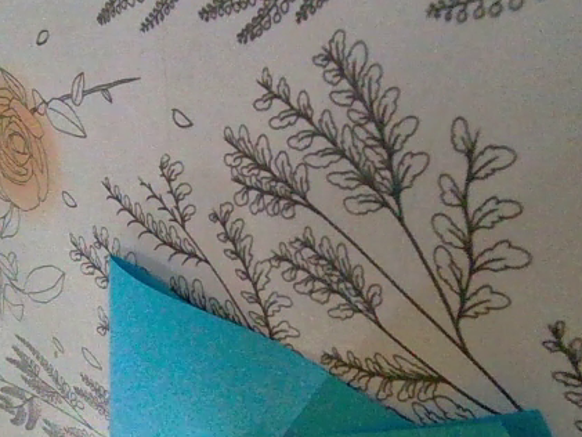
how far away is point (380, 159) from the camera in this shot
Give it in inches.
2.6 inches
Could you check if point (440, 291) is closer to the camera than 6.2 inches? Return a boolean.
True
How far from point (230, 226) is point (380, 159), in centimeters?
2.7 centimeters
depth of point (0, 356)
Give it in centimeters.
14.7 centimeters
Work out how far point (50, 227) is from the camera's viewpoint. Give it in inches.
4.4 inches
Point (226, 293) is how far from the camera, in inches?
3.4 inches
